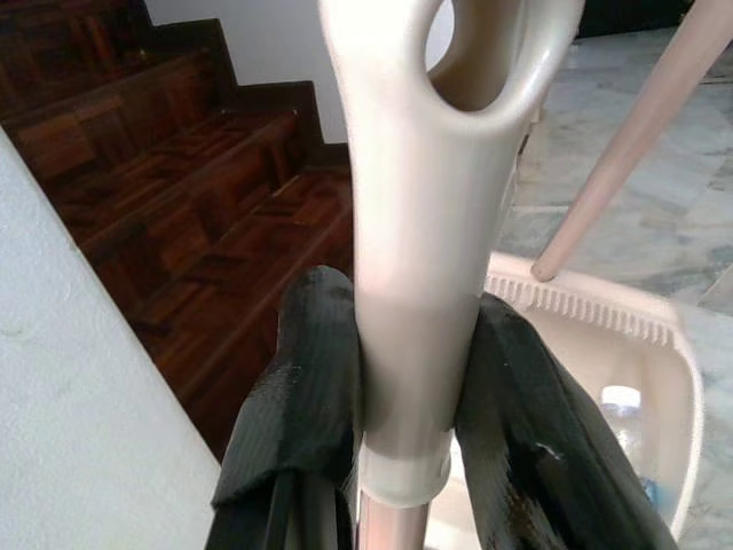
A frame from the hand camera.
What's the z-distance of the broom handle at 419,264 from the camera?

65 millimeters

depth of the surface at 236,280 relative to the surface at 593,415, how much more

834 millimeters

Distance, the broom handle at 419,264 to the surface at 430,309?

8 millimeters

